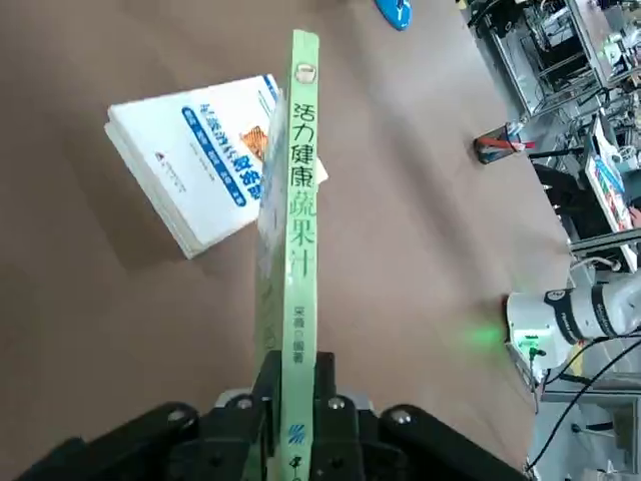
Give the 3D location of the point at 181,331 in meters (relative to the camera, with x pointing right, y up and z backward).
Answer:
(-0.155, -0.094, -0.429)

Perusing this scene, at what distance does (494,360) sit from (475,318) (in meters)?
0.107

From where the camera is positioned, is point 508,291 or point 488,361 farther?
point 508,291

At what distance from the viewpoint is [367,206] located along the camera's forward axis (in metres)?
0.698

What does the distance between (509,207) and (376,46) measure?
0.613 m

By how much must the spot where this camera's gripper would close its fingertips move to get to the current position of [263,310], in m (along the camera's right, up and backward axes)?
(-0.023, 0.016, -0.055)

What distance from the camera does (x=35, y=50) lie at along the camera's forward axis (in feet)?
1.324

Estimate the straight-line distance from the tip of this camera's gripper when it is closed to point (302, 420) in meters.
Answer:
0.029

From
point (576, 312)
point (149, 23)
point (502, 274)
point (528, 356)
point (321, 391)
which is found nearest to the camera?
point (321, 391)

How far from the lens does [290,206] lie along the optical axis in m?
0.155

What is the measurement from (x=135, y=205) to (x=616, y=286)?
0.915 m

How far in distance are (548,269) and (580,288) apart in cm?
39.0

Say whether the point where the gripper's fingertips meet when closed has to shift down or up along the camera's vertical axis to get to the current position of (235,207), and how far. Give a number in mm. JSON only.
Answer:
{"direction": "up", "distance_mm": 96}

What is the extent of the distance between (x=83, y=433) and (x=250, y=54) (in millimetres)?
545

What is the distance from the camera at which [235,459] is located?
0.080 meters

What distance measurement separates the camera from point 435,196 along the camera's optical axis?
0.868 m

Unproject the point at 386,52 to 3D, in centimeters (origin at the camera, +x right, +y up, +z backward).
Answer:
(14.7, 44.5, -88.9)

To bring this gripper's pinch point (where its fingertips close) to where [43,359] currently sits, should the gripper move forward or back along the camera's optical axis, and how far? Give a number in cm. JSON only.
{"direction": "forward", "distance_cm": 18.7}

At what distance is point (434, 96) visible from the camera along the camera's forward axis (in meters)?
0.994

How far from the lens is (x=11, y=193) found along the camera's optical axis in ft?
1.176

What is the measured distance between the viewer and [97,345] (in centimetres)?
37.2

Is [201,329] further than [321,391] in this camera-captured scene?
Yes

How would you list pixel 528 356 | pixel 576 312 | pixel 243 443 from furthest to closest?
pixel 528 356 → pixel 576 312 → pixel 243 443

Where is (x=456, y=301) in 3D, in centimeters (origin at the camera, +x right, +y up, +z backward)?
(28.2, -11.6, -81.6)

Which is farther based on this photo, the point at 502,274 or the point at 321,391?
the point at 502,274

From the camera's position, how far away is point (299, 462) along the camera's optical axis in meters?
0.124

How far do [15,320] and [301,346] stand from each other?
1.085 ft
